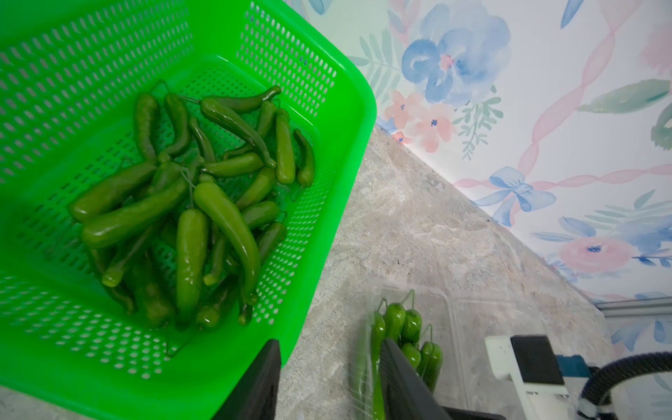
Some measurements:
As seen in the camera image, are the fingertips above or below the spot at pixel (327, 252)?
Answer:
In the camera image, the fingertips are below the spot at pixel (327, 252).
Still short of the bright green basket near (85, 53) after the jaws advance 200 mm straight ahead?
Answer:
Nope
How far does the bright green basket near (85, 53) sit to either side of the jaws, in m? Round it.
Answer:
0.20 m to the left, more or less.
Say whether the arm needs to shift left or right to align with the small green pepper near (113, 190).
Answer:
From what I can see, left.
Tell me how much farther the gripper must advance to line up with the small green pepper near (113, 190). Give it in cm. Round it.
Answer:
11 cm from the fingertips.
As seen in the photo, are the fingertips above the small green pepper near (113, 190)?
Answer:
Nope.
